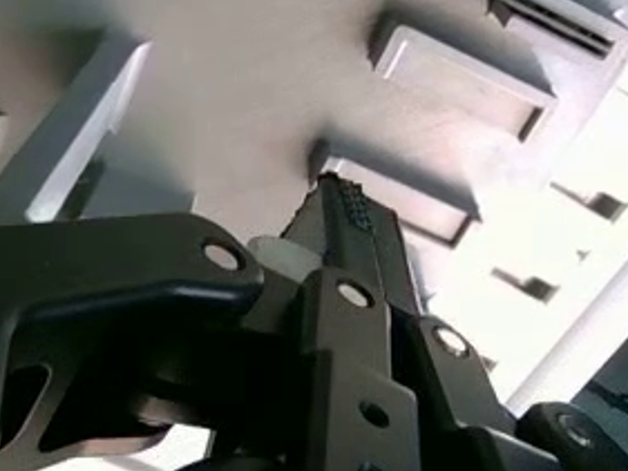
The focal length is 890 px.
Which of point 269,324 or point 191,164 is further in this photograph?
point 191,164

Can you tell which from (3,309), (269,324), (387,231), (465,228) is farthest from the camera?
(465,228)

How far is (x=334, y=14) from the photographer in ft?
0.912

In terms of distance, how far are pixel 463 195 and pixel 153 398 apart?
211 mm

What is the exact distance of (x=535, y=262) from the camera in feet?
1.073

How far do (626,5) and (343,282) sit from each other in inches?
7.50

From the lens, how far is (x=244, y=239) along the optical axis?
12.39 inches

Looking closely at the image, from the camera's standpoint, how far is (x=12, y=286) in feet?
0.302

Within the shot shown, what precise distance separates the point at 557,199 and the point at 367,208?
16.7cm

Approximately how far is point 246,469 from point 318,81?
0.697ft

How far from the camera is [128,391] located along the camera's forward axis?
0.109 meters

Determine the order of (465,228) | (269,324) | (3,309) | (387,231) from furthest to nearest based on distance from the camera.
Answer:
(465,228) → (387,231) → (269,324) → (3,309)

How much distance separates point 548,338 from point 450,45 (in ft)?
0.412

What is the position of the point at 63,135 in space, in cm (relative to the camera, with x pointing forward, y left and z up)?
(21.4, 6.1, 2.4)

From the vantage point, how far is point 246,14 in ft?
0.913

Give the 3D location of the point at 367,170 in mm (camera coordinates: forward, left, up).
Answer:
(293, -17, 21)

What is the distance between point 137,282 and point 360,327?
0.100 feet

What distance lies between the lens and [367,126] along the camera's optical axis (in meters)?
0.295

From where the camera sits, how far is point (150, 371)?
0.110m

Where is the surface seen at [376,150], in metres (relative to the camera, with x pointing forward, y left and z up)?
(0.299, -0.021, 0.028)

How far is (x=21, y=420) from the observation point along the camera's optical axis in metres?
0.096

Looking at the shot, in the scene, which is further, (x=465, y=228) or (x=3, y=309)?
(x=465, y=228)
